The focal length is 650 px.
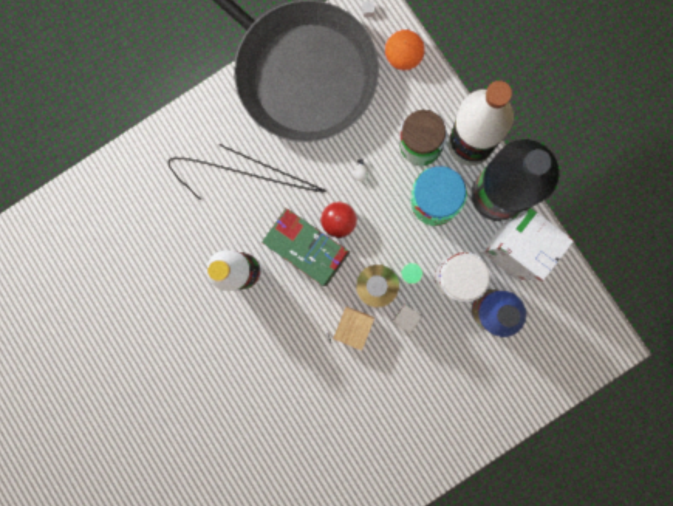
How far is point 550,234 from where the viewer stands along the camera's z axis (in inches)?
33.57

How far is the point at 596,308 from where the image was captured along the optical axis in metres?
1.037

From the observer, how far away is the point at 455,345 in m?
1.056

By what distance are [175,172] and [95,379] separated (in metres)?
0.368

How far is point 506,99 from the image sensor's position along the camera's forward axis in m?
0.764

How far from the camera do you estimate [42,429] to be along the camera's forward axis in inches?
43.89

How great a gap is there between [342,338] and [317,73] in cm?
44.5

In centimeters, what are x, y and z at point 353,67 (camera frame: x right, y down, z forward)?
(2.9, -31.5, 108.4)

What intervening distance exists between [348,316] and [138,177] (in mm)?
432

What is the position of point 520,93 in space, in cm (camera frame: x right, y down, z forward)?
(54.1, -46.7, 185.3)

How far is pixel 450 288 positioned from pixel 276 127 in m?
0.402

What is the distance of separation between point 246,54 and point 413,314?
1.676 ft

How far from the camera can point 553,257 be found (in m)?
0.851

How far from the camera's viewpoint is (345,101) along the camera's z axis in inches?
42.64

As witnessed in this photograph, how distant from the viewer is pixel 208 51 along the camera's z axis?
6.378 feet

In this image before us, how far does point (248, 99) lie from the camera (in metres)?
1.073

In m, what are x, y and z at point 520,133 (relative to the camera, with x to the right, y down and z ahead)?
(0.538, -0.347, 1.849)
